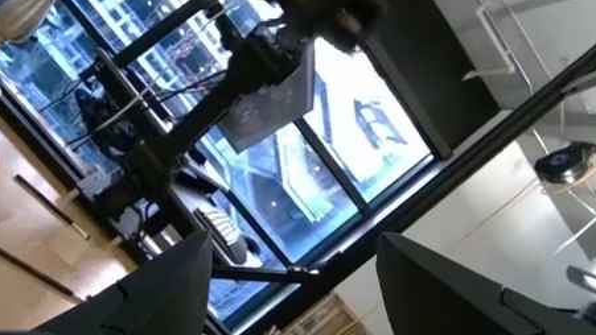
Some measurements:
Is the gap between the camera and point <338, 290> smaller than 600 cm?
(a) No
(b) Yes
(b)
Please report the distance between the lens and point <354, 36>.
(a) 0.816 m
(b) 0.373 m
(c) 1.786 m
(b)
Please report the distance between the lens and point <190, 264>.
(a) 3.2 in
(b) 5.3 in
(a)
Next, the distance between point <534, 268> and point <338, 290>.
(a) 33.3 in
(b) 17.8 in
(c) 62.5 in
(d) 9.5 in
(c)
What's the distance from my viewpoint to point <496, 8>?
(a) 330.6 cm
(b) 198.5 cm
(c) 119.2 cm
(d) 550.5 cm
(a)
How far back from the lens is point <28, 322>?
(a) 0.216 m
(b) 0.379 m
(b)
